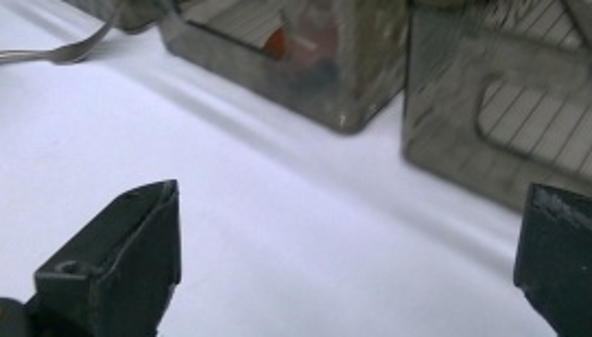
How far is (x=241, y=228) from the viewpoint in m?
0.197

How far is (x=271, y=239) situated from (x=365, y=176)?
0.051 meters

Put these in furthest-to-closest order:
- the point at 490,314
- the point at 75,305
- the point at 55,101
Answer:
the point at 55,101, the point at 490,314, the point at 75,305

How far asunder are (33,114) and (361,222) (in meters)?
0.198

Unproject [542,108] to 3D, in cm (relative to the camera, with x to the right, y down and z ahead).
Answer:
(12.1, -2.9, 23.1)

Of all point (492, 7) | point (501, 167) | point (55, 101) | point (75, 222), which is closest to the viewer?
point (501, 167)

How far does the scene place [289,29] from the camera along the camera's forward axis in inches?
8.24

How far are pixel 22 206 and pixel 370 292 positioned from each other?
0.164 meters

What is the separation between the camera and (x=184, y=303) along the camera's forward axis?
0.176 m

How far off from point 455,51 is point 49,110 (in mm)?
223

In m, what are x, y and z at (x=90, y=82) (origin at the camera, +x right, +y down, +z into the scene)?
(-0.123, -0.052, 0.285)

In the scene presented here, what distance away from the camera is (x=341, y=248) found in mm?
184

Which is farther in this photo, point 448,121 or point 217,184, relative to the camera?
point 217,184

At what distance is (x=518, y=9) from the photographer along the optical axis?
10.83 inches

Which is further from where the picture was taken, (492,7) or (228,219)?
(492,7)

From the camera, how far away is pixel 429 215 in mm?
190

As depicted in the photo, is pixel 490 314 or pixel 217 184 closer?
pixel 490 314

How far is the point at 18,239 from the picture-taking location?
0.207 meters

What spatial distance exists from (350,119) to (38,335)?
0.177m

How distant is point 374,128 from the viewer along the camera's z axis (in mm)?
233

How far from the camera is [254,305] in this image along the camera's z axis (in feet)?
0.565

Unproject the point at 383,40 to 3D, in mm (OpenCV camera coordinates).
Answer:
(39, -57, 212)

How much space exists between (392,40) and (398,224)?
0.086 meters
